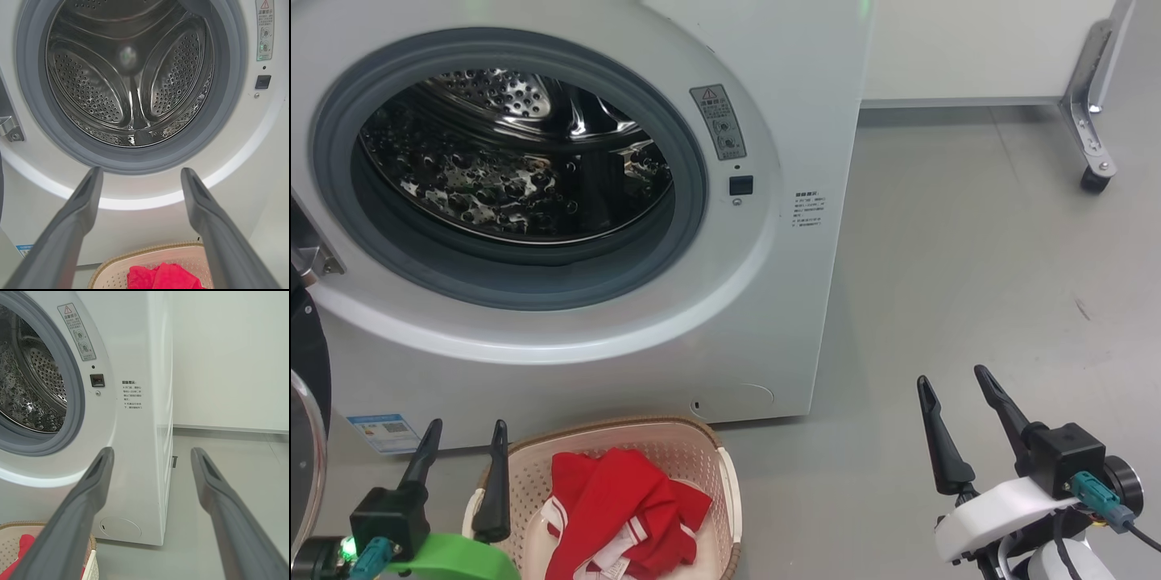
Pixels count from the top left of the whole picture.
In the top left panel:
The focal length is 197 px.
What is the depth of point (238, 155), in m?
0.361
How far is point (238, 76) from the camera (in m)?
0.286
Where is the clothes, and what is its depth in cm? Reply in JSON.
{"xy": [164, 277], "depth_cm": 36.4}
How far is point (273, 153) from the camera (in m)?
0.353
